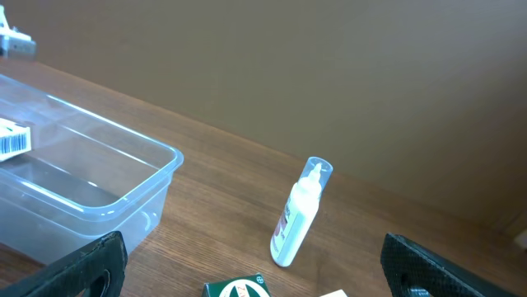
The arm's lateral step to align the jaws with the white label at pixel x=288, y=217 is three centimetres to the right.
The white printed packet at pixel x=15, y=133 is located thirty-eight centimetres from the end effector's fingertips.
Along the gripper's pointing direction, the white label at pixel x=288, y=217 lies ahead of the fingertips by eighteen centimetres.
